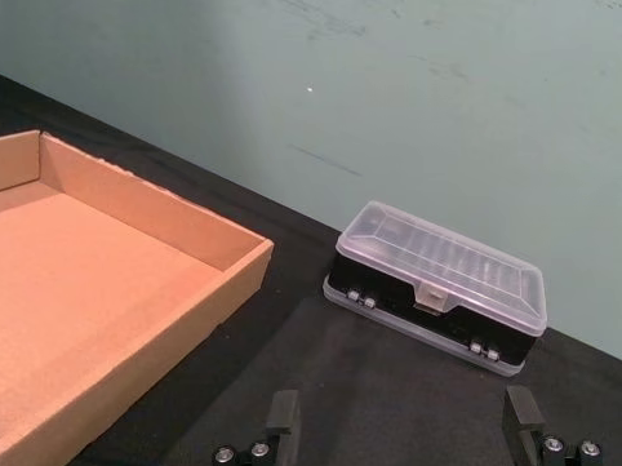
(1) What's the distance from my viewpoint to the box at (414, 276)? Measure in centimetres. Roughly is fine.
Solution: about 35 centimetres
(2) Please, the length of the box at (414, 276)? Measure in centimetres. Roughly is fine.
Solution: about 15 centimetres
